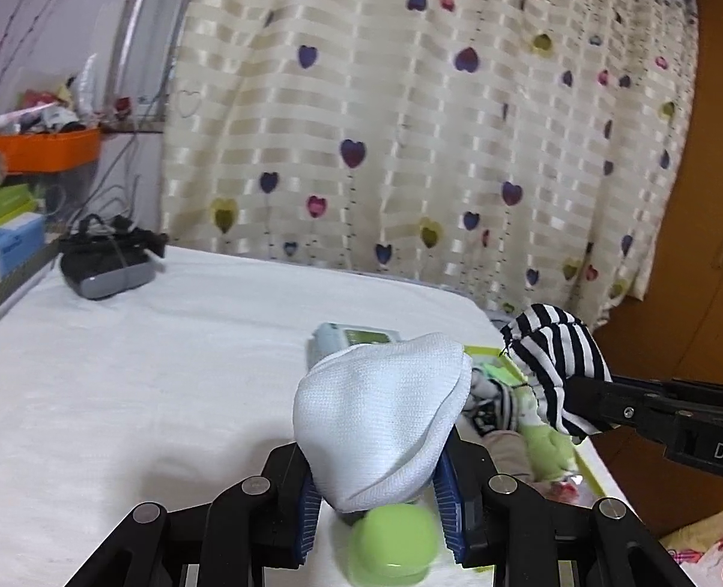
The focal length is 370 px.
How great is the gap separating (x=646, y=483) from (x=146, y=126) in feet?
5.284

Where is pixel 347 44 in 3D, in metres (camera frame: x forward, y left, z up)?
(0.654, 0.033, 0.528)

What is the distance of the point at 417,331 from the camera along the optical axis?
541 millimetres

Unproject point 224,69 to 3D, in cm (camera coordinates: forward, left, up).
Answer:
(55.3, 25.1, 41.2)

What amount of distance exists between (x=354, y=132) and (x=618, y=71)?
75.9 cm

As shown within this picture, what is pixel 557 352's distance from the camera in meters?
0.150

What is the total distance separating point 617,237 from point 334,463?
3.562ft

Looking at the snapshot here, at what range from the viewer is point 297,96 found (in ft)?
2.155

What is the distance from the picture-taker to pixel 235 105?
2.068 feet

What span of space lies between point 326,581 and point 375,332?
9.78 inches

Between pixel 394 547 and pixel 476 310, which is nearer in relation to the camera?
pixel 394 547

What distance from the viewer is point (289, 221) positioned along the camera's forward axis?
771 mm

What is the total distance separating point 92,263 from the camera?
39.6cm

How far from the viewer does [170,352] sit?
36.7 centimetres

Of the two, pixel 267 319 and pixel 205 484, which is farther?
pixel 267 319

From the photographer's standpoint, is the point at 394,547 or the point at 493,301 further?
the point at 493,301

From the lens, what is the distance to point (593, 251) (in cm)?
93.8

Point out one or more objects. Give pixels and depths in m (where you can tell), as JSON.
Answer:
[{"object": "white sock", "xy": [382, 409], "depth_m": 0.093}, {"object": "striped sock", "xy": [556, 361], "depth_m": 0.149}, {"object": "heart-patterned curtain", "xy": [436, 121], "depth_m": 0.745}, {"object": "white bed", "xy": [136, 391], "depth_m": 0.303}, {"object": "box", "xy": [586, 466]}]
